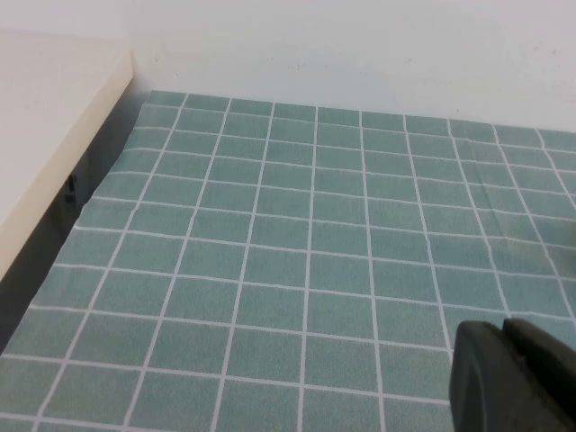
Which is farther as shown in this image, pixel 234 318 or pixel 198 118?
pixel 198 118

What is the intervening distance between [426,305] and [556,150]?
297mm

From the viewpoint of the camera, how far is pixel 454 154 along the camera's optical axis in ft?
1.810

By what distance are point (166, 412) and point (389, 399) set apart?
0.417 ft

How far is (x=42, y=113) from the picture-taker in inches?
18.50

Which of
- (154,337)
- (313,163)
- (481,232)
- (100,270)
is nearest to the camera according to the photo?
(154,337)

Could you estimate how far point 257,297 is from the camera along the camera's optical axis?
1.238ft

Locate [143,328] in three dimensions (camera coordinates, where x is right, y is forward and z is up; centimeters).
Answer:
(-9.3, 34.9, -6.7)

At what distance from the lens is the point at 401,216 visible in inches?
18.19

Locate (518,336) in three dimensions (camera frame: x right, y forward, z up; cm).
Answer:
(4.3, 10.4, -2.1)

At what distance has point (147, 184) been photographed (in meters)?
0.474

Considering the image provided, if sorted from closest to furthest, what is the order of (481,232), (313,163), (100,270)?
(100,270) < (481,232) < (313,163)

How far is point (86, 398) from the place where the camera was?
0.307 meters

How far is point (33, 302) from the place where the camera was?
0.360 metres

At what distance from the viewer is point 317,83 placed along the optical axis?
61.5 cm

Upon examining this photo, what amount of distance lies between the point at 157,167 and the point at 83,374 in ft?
0.734

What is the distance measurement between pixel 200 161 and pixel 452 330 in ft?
0.888

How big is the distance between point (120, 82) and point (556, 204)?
43.9cm

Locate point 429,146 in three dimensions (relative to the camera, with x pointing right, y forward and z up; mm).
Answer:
(143, 562, 79)

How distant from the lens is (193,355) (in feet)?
1.102

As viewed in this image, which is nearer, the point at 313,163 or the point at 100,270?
the point at 100,270

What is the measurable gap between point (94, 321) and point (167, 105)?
0.305m

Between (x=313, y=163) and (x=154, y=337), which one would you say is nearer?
(x=154, y=337)
